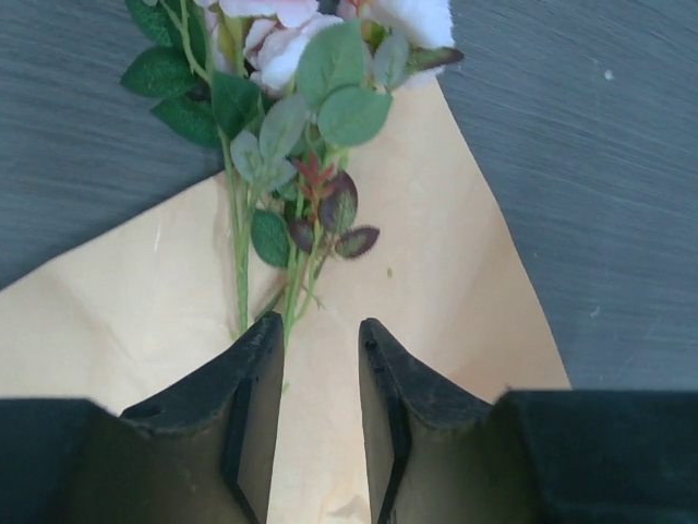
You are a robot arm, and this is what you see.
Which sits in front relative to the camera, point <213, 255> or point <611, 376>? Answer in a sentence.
Weighing point <213, 255> against point <611, 376> for camera distance, the nearer is point <213, 255>.
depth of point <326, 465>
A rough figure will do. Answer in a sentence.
Point <326, 465> is at a depth of 14 inches.
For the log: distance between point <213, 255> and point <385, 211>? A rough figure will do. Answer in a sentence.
The actual distance between point <213, 255> and point <385, 211> is close to 5 inches.
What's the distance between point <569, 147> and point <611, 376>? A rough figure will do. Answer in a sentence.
Measured in 3D, the distance from point <569, 147> to point <611, 376> is 9 inches.
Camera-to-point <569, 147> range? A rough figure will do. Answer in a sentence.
Point <569, 147> is at a depth of 16 inches.
